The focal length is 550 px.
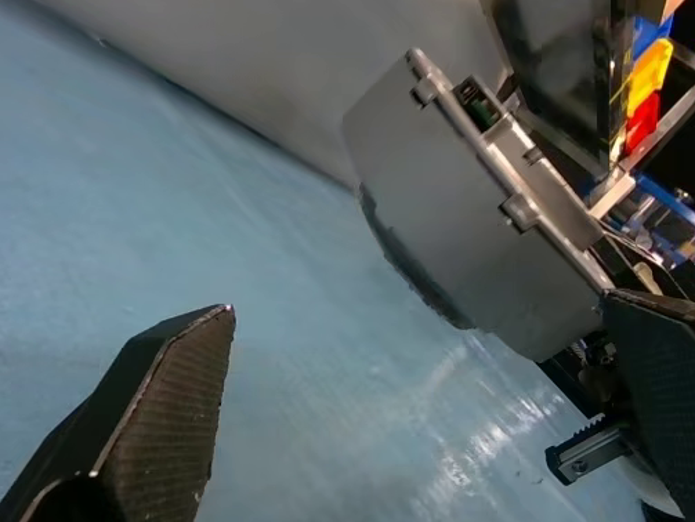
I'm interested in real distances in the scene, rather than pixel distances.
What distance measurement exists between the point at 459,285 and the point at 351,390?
22.3cm

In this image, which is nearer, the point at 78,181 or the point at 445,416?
the point at 78,181

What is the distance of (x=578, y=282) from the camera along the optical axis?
105 millimetres

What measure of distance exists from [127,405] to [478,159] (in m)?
0.07

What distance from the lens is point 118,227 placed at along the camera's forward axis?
274 millimetres

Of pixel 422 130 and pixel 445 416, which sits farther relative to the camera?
pixel 445 416

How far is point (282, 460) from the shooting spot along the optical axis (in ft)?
0.72

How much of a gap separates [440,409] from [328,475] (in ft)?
0.60

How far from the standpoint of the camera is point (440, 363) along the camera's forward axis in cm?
50.3

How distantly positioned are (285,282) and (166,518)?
1.016 ft

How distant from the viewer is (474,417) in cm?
44.7

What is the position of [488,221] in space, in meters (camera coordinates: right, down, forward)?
(0.028, -0.007, 0.105)

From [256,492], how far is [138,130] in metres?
0.31

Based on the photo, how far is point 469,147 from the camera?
0.349 ft

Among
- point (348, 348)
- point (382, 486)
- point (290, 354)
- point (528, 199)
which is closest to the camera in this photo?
point (528, 199)

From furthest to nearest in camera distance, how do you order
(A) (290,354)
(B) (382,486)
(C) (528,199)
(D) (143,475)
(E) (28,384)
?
1. (A) (290,354)
2. (B) (382,486)
3. (E) (28,384)
4. (C) (528,199)
5. (D) (143,475)

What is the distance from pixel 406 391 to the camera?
38.3 cm

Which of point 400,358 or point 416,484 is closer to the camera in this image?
point 416,484

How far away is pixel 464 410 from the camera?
44.2 cm

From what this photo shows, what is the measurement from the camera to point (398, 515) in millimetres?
249

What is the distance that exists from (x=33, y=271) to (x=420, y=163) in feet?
0.53

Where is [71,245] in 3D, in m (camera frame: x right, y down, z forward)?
(-0.116, -0.006, 0.232)

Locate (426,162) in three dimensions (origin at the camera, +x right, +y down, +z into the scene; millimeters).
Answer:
(16, -20, 110)
